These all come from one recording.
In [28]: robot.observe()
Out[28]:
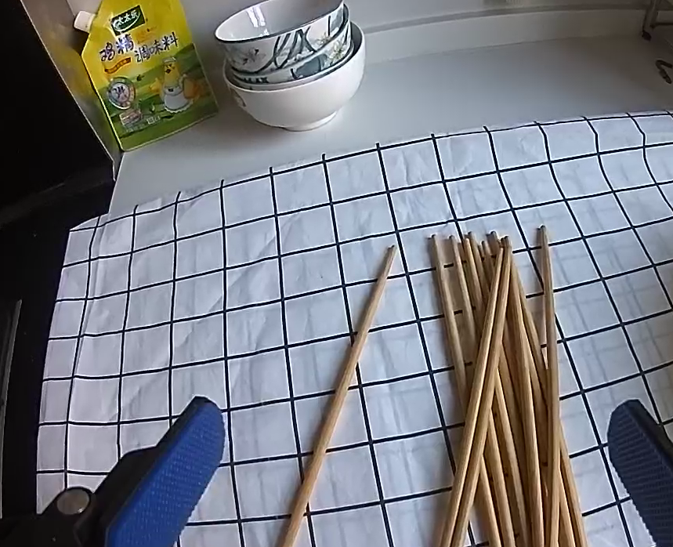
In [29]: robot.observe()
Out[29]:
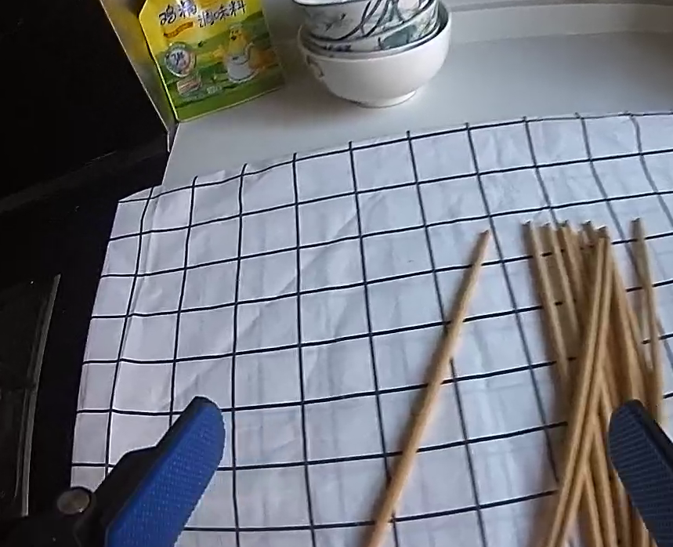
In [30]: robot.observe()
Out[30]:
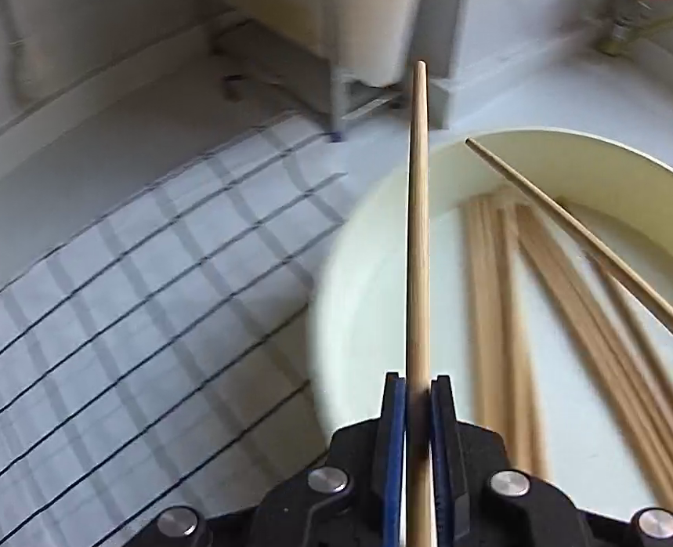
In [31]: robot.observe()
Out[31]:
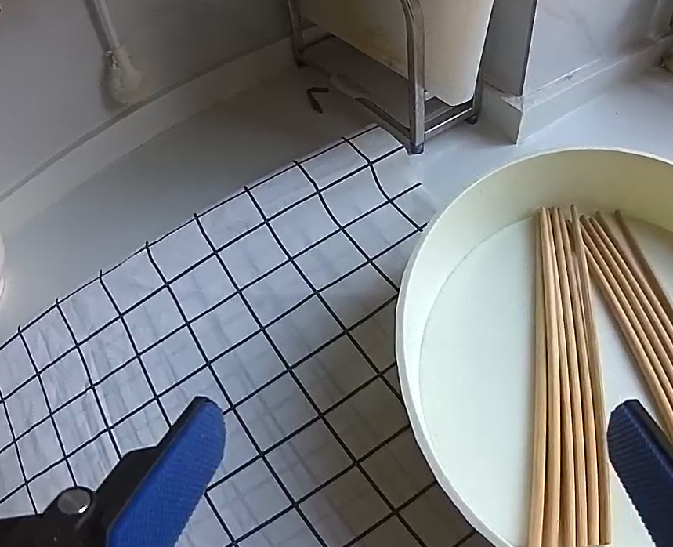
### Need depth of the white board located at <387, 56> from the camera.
approx. 379 mm

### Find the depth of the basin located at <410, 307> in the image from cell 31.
approx. 256 mm

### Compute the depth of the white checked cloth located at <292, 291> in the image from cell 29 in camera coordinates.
approx. 337 mm

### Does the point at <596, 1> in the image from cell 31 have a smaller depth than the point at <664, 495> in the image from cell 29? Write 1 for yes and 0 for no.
0

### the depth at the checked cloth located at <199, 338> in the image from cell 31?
approx. 345 mm

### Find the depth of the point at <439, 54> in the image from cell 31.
approx. 322 mm

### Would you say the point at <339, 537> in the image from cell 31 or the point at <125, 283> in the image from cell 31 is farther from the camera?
the point at <125, 283> in the image from cell 31

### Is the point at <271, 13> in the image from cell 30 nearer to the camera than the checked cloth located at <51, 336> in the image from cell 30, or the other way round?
the checked cloth located at <51, 336> in the image from cell 30

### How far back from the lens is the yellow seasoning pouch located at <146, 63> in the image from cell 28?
approx. 453 mm

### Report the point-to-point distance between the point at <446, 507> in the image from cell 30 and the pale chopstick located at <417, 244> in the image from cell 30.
approx. 84 mm

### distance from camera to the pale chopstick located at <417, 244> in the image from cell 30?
approx. 143 mm

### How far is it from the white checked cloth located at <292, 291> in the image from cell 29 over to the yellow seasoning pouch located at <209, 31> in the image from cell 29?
approx. 286 mm

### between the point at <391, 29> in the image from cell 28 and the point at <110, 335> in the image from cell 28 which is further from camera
the point at <391, 29> in the image from cell 28

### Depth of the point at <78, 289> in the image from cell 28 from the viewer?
approx. 401 mm

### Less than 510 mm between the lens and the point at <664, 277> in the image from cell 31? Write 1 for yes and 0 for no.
1

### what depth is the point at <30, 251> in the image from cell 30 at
approx. 350 mm

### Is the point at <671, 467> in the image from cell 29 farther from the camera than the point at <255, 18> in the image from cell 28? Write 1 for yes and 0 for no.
0

